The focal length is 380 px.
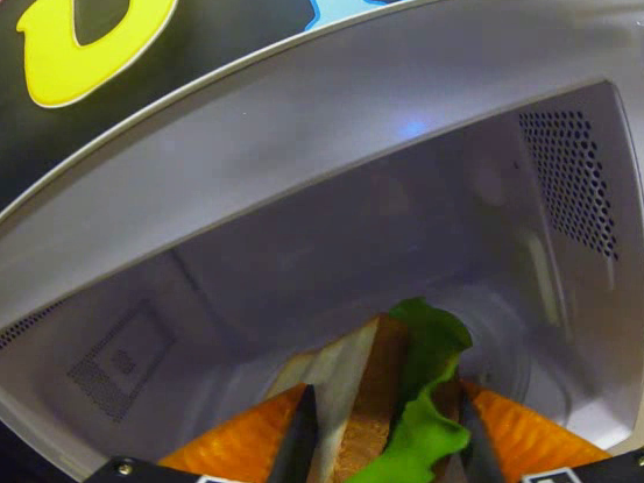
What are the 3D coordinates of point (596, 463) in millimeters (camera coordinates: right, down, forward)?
(62, 62, 56)

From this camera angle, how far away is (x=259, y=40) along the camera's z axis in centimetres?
36.8

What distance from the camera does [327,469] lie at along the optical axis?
10.5 cm

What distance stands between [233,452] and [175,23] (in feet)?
1.602

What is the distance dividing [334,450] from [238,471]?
4.0 cm

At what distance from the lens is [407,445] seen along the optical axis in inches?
4.07

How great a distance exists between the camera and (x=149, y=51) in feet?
1.222

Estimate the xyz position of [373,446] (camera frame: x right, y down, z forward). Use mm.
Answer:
(15, 78, 108)

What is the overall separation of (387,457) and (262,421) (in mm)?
43

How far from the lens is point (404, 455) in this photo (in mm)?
101

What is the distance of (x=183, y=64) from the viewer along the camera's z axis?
377 mm

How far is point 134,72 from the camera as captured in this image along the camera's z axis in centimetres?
37.9

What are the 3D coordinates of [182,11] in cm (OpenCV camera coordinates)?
(-18.8, -32.0, 36.1)

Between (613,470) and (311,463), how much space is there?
0.316ft

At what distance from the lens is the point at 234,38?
1.209ft

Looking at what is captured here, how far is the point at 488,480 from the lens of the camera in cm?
7.2

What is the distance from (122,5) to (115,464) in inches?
21.76
